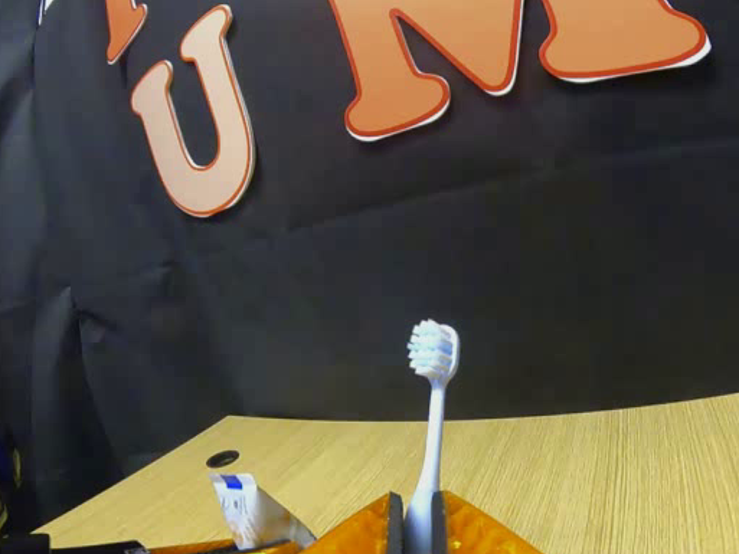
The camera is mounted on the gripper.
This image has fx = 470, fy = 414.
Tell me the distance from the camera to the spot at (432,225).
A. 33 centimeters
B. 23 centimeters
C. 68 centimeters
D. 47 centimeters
D.
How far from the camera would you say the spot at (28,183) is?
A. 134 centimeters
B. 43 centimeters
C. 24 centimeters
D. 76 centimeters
D.
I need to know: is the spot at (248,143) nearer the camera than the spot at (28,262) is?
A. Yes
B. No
A.
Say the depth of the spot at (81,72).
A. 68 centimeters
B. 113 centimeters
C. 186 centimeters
A.
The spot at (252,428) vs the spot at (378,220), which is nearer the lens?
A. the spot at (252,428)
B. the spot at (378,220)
B.
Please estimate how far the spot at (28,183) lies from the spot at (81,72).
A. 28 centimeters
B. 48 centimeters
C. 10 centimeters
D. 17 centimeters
A.
